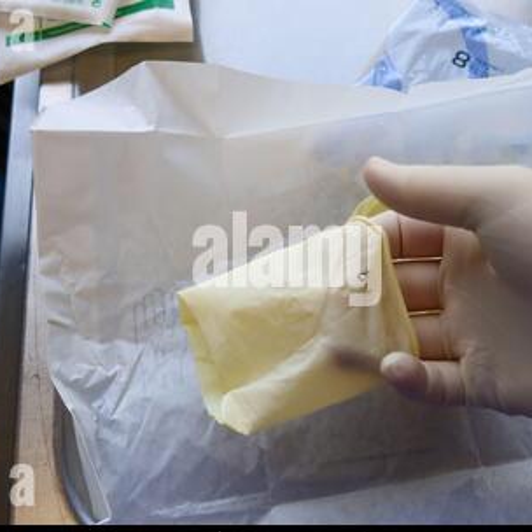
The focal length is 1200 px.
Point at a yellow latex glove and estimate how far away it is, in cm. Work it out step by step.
Position in the image: (296, 328)
Opposite edges: (200, 382), (392, 273)
Span in the image = sqrt((392 - 200)^2 + (382 - 273)^2) = 221 px
Real span: about 9.5 cm
Depth = focal length * real span / span in the image = 1200 * 9.5 / 221 = 51.6 cm
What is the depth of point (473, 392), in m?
0.526
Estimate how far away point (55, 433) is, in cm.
52.2
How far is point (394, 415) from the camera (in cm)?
53.1
